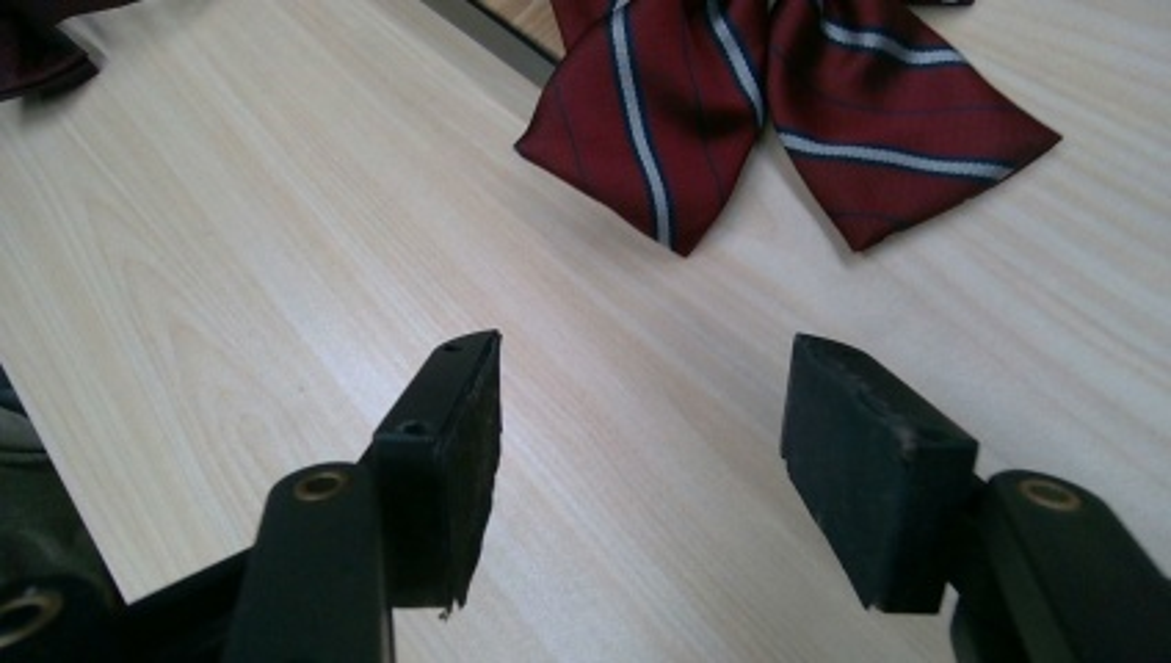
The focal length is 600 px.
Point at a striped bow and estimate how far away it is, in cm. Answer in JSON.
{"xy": [680, 70], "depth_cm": 16.7}
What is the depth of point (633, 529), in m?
0.172
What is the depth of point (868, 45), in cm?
17.5
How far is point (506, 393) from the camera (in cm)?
19.0
